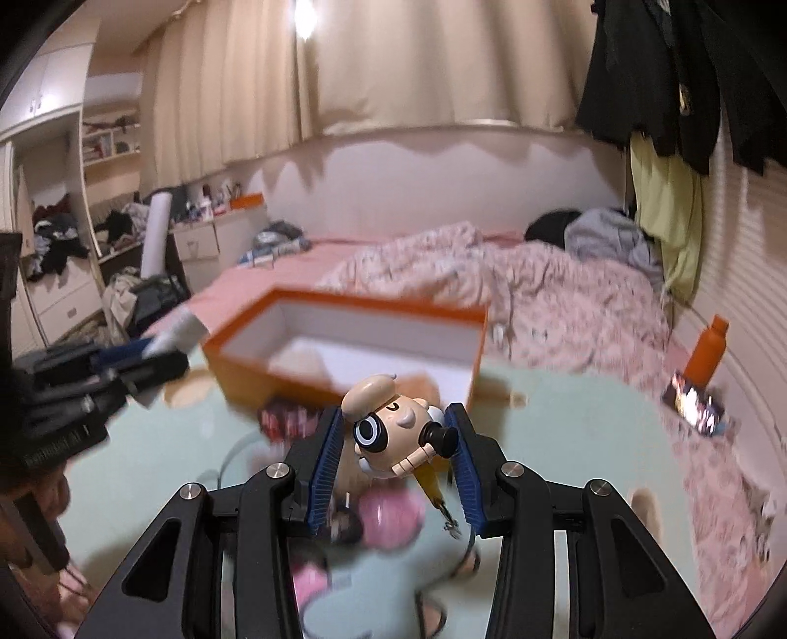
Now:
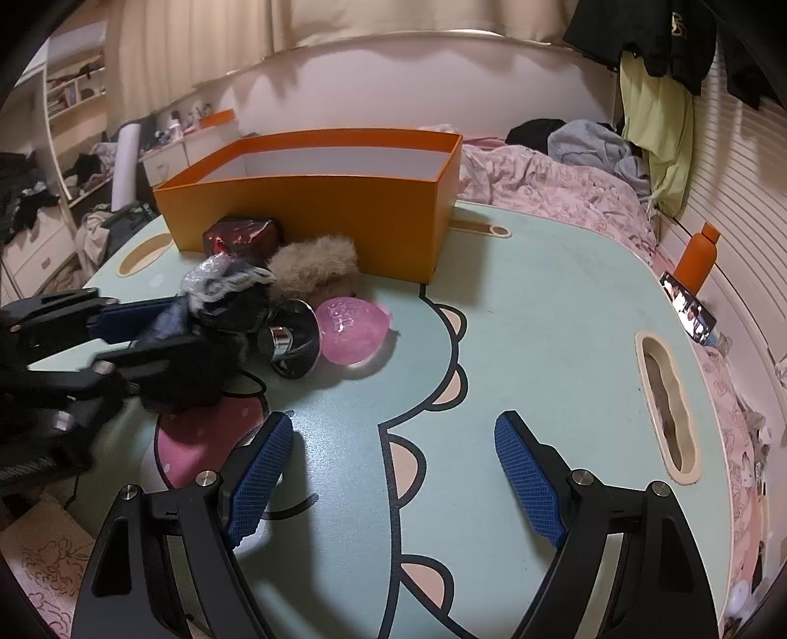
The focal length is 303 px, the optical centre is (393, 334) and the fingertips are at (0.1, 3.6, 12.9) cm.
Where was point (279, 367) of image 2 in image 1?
[336, 543]
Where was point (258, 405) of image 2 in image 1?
[323, 573]
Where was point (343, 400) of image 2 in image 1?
[384, 574]
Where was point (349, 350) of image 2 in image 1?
[390, 540]
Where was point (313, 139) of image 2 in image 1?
[348, 301]
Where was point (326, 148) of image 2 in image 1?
[362, 312]
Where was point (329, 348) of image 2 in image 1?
[371, 536]
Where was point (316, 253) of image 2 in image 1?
[363, 466]
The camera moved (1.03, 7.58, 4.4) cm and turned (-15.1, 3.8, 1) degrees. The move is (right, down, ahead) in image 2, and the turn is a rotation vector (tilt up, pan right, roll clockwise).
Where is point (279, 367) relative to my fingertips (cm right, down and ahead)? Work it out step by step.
Same point in image 1: (336, 543)
Lens distortion: too large to triangulate
Depth: about 13.5 cm
Right of the camera: about -5.4 cm
Down from the camera: about 1.6 cm
From the fingertips = (right, down, depth) - fingertips = (-5.4, 1.6, 13.5) - (0.1, 3.6, 12.9) = (-5.5, -2.0, 0.6) cm
If I closed now, would that point be between the fingertips? no
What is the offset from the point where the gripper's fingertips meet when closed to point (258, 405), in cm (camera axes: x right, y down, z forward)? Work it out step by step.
Same point in image 1: (323, 573)
Lens distortion: too large to triangulate
Depth: about 12.8 cm
Right of the camera: about -6.3 cm
Down from the camera: about 3.3 cm
From the fingertips = (right, down, depth) - fingertips = (-6.3, 3.3, 12.8) - (0.1, 3.6, 12.9) = (-6.4, -0.3, -0.1) cm
If I closed now, would that point be between the fingertips? no
